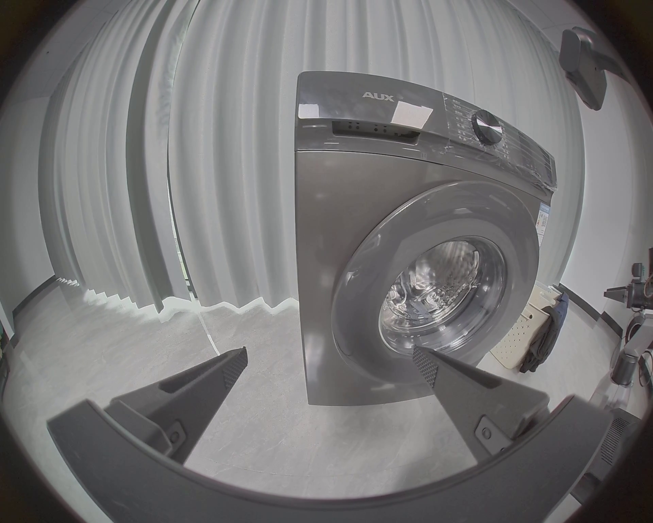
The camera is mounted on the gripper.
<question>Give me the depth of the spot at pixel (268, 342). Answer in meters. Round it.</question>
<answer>The camera is 0.77 m from the spot at pixel (268, 342).</answer>
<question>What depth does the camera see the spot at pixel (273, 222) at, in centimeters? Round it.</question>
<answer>Around 81 cm.</answer>
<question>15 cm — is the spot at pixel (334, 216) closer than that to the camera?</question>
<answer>no</answer>
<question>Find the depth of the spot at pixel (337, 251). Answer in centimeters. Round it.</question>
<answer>Approximately 27 cm.</answer>
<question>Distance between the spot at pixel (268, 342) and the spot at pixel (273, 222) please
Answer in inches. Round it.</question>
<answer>~22 in</answer>
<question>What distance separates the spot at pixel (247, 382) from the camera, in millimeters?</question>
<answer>Close to 568 mm.</answer>
